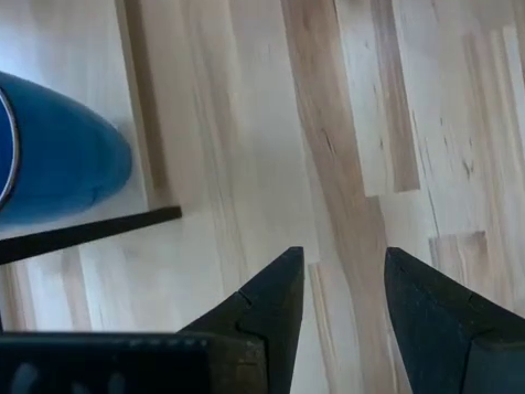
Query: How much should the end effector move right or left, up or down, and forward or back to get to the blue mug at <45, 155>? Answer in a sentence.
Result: To touch the blue mug at <45, 155>, the robot must shift its gripper 14.9 cm left, 1.6 cm up and 8.2 cm forward.
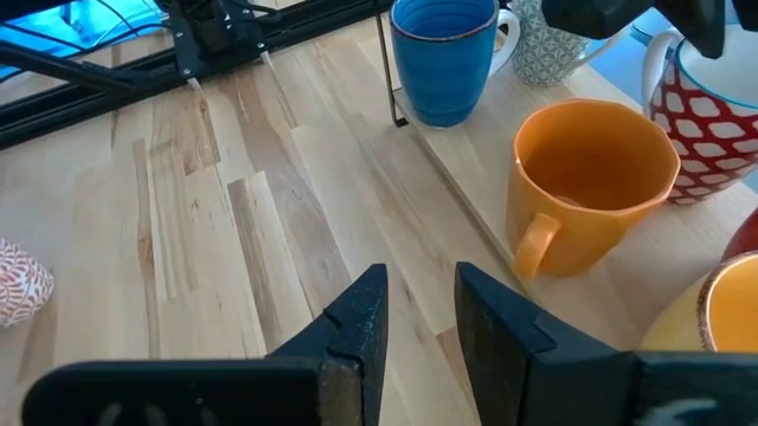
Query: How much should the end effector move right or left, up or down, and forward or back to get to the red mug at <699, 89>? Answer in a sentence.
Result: To touch the red mug at <699, 89>, the robot must shift its gripper 17.0 cm right, 4.5 cm up and 13.6 cm forward.
